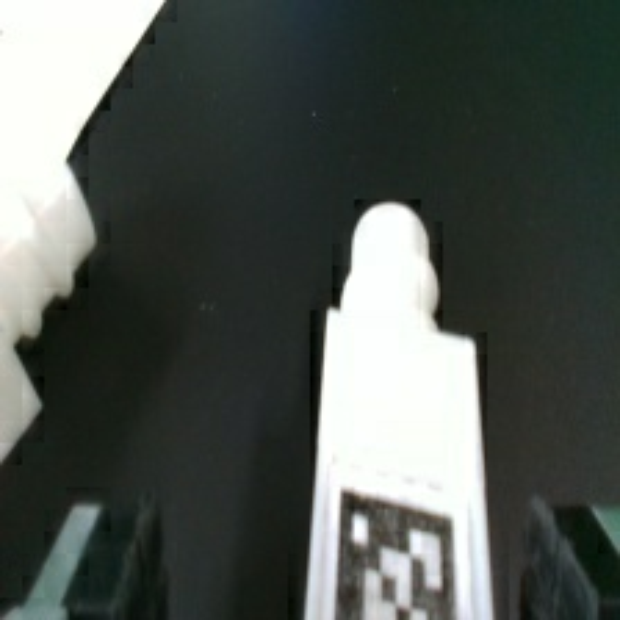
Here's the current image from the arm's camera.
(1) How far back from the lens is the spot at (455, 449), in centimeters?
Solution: Looks like 8.0 cm.
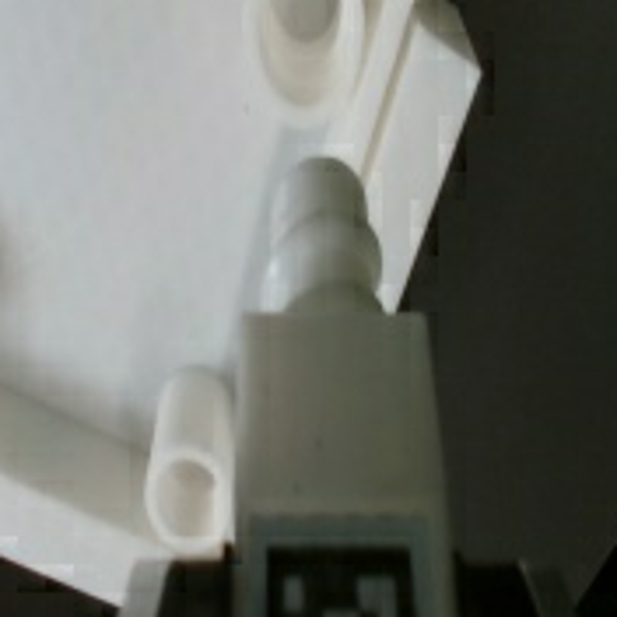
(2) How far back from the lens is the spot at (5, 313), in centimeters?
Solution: Looks like 20.6 cm.
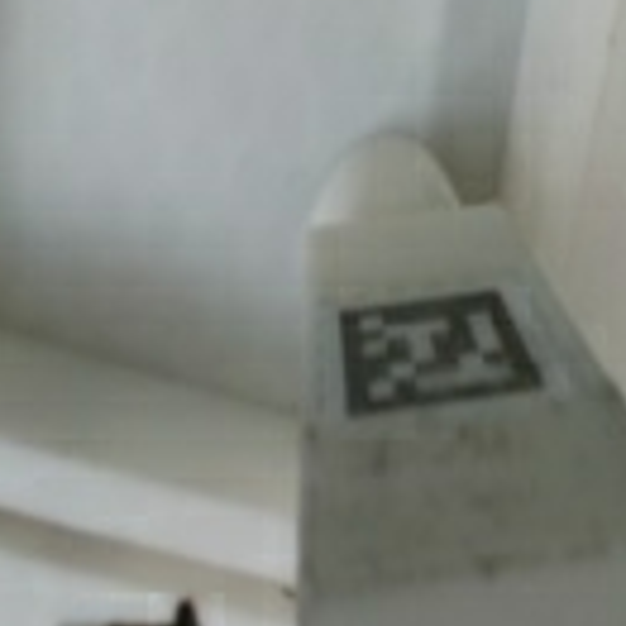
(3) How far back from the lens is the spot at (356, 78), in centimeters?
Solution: Looks like 13.7 cm.
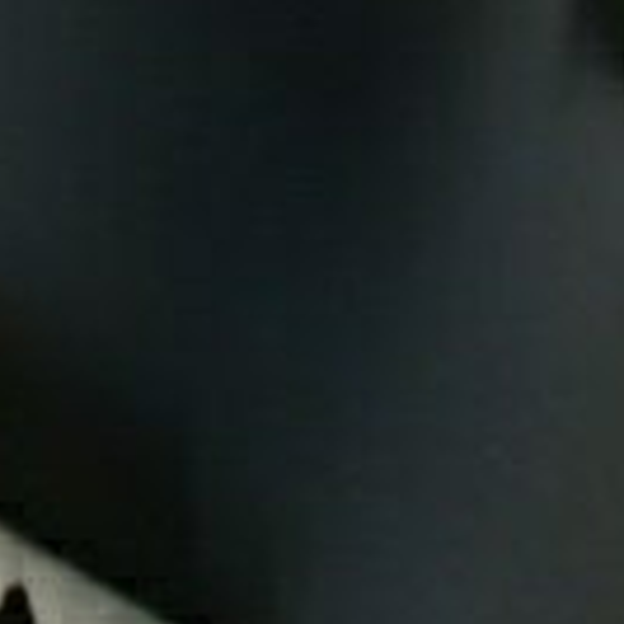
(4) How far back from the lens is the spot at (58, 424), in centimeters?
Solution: Looks like 14.2 cm.
